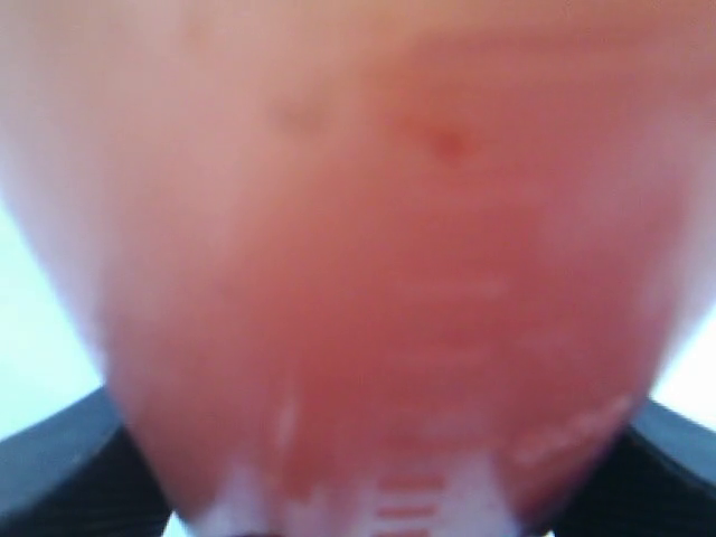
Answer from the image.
Operator: Give the depth of pixel x=145, y=483 relative to the camera. (Unit: centimeters) Answer in JSON.
Robot: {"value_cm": 8.8}
Operator: Give the depth of pixel x=693, y=368 relative to the camera. (Unit: centimeters) Answer in JSON.
Robot: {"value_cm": 24.8}
Operator: Give the depth of pixel x=651, y=496 relative to the camera. (Unit: centimeters) Answer in JSON.
Robot: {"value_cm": 7.4}
Operator: Give the depth of pixel x=582, y=521 relative to the camera. (Unit: centimeters) Answer in JSON.
Robot: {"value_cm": 9.1}
Operator: Give the depth of pixel x=694, y=358 relative to the camera. (Unit: centimeters) Answer in JSON.
Robot: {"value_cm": 24.8}
Operator: Give the depth of pixel x=62, y=501 relative to the camera. (Unit: centimeters) Answer in JSON.
Robot: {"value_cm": 6.6}
